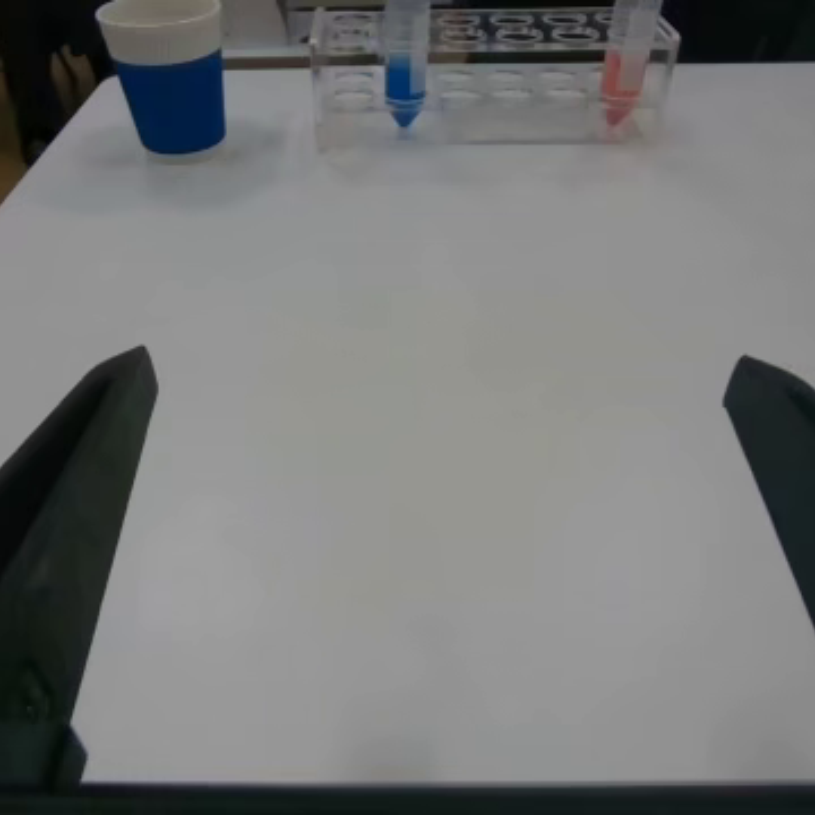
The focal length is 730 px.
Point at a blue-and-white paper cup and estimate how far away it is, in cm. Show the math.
Location: (186, 103)
Edge pixels: (121, 80), (220, 76)
Apparent size = √((220 - 121)² + (80 - 76)²) = 99 px
True size ≈ 6.2 cm
Distance = focal length · true size / apparent size = 730 · 6.2 / 99 = 45.7 cm
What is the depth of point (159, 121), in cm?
47.8
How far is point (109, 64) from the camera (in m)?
2.318
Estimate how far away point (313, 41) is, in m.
0.487
